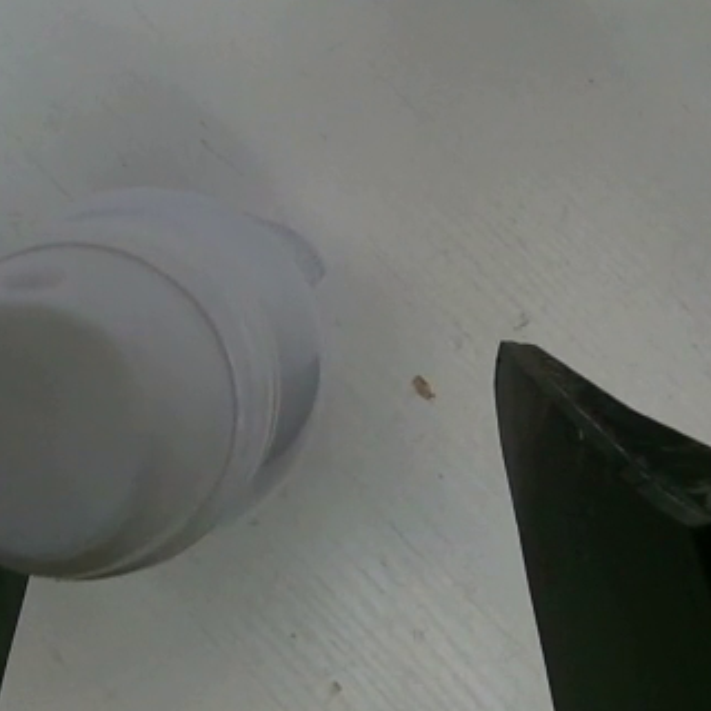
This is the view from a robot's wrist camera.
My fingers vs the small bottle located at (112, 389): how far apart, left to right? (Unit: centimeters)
1.3 cm left
